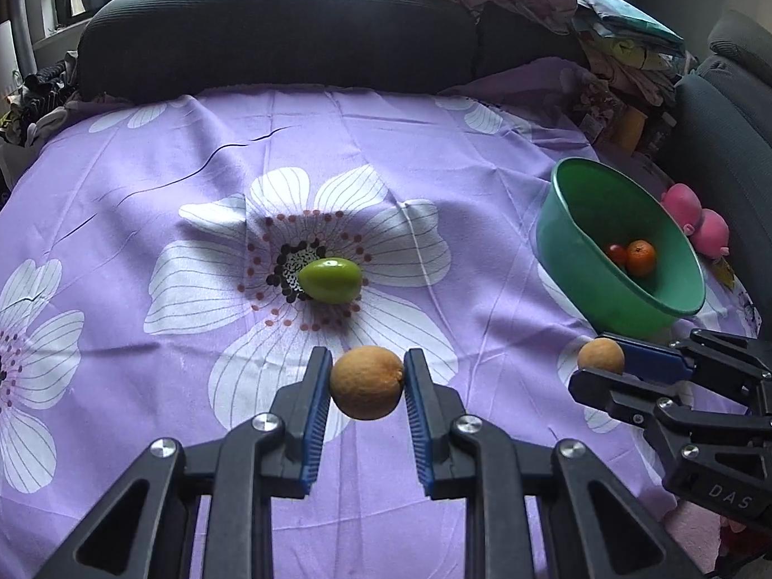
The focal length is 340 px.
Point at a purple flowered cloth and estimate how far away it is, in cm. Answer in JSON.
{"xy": [136, 304], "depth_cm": 20.0}
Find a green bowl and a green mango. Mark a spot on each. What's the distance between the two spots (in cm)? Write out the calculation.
Green bowl: at (593, 208), depth ≈ 34.5 cm
Green mango: at (329, 278), depth ≈ 23.2 cm
Gap in the image plane ≈ 30.5 cm
Depth gap = 34.5 - 23.2 = 11.3 cm
Total distance = √(gap in the image plane² + depth gap²) = √(30.5² + 11.3²) = 32.5 cm
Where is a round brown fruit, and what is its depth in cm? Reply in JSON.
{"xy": [366, 377], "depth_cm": 10.3}
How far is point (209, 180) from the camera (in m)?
0.31
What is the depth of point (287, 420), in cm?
7.9
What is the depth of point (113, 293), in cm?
20.9
